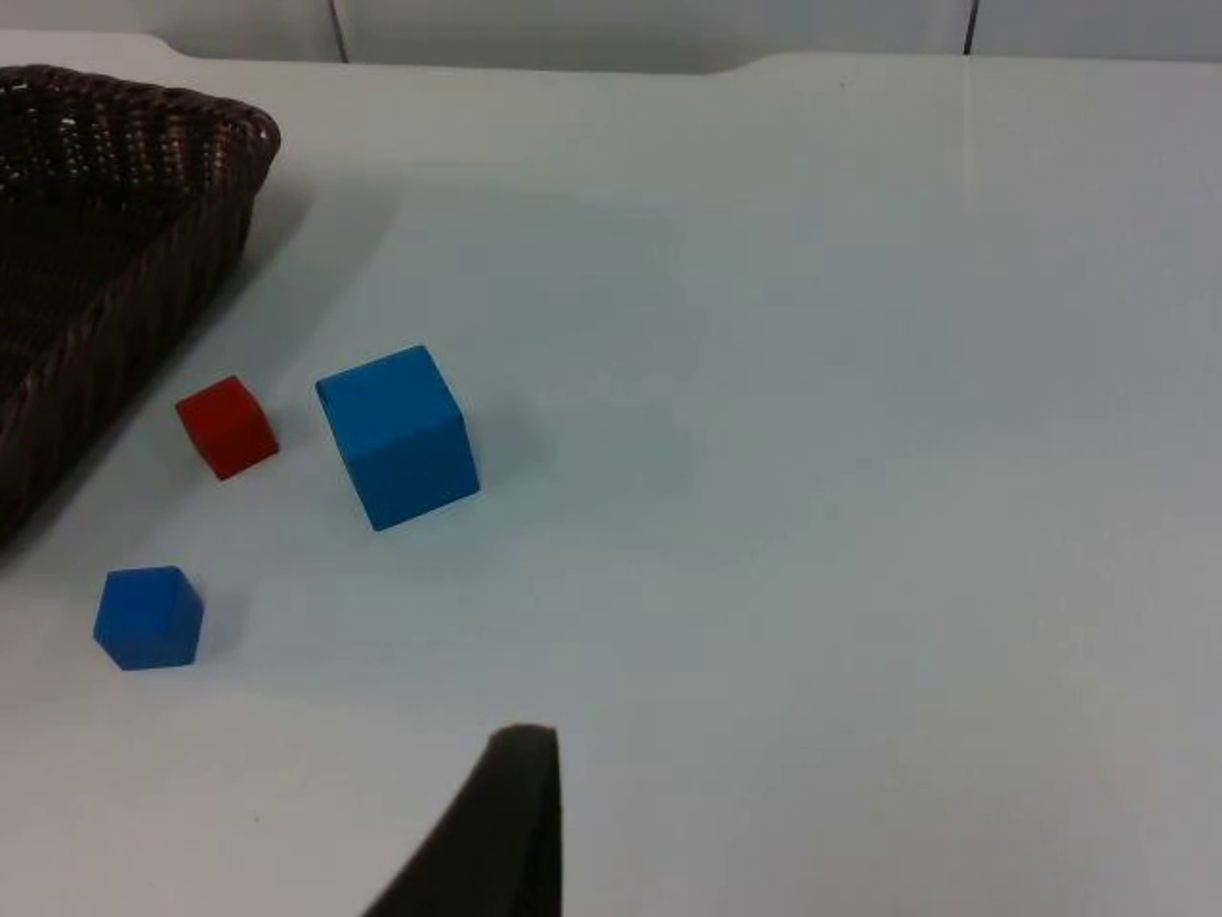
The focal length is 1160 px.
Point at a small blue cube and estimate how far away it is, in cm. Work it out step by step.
Location: (151, 616)
Opposite edges: (96, 618), (203, 618)
Size in the image = 203 - 96 = 107 px
Real size ~ 4.0 cm
Depth = focal length * real size / size in the image = 1160 * 4.0 / 107 = 43.4 cm
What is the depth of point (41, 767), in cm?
43.2
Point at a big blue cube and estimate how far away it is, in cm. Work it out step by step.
Location: (398, 436)
Opposite edges: (372, 361), (431, 511)
Size in the image = sqrt((431 - 372)**2 + (511 - 361)**2) = 161 px
Real size ~ 6.8 cm
Depth = focal length * real size / size in the image = 1160 * 6.8 / 161 = 49.0 cm
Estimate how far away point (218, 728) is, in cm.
43.8
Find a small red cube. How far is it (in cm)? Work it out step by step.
Location: (226, 425)
Opposite edges: (208, 388), (248, 468)
Size in the image = sqrt((248 - 208)**2 + (468 - 388)**2) = 89 px
Real size ~ 3.9 cm
Depth = focal length * real size / size in the image = 1160 * 3.9 / 89 = 50.8 cm
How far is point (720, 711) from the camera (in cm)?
43.1
